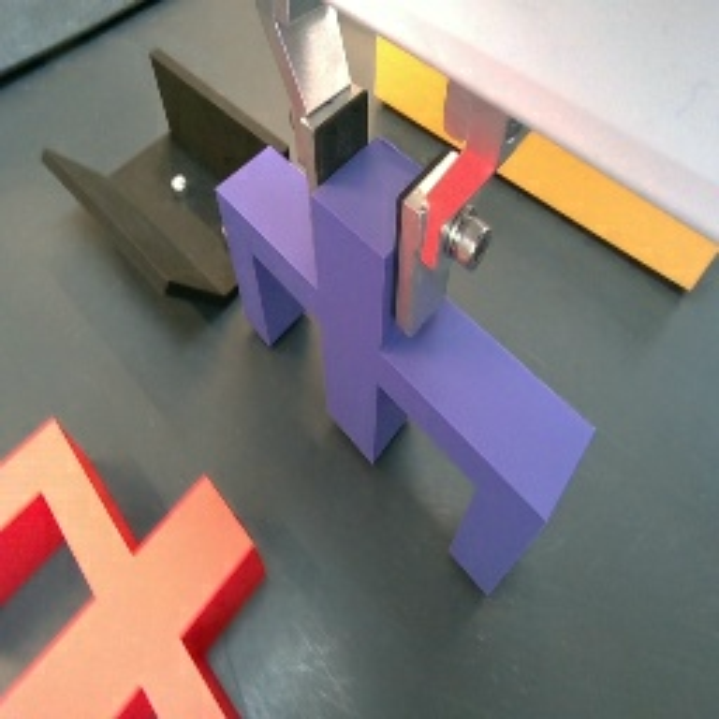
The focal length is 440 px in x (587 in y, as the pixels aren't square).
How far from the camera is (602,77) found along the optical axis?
60mm

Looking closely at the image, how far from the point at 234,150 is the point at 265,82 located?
4.55 inches

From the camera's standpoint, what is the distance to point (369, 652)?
0.566ft

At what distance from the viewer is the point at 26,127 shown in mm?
322

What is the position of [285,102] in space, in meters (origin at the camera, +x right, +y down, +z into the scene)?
(-0.051, -0.148, 0.335)

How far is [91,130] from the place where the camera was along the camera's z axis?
321mm

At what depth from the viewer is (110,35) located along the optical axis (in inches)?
15.01

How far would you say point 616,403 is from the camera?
0.221 m

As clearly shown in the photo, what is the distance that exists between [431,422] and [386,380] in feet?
0.065

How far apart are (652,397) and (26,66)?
48.6cm

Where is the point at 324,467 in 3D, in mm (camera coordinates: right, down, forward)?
(-13, 38, 207)

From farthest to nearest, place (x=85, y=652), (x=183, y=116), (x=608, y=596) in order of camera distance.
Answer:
1. (x=183, y=116)
2. (x=608, y=596)
3. (x=85, y=652)

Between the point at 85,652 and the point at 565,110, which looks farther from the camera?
the point at 85,652

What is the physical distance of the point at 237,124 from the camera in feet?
0.801

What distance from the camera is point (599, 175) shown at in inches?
9.84

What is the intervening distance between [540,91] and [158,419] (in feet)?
0.666

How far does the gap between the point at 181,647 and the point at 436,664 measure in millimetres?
96

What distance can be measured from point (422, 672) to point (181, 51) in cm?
38.9

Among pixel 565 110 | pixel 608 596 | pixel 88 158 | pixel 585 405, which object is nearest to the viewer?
pixel 565 110

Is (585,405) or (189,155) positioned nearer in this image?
(585,405)

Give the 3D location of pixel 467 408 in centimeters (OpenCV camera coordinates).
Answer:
(3.7, 1.2, 13.8)

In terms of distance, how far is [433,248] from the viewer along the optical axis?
0.369 ft

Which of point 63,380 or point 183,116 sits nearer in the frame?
point 63,380
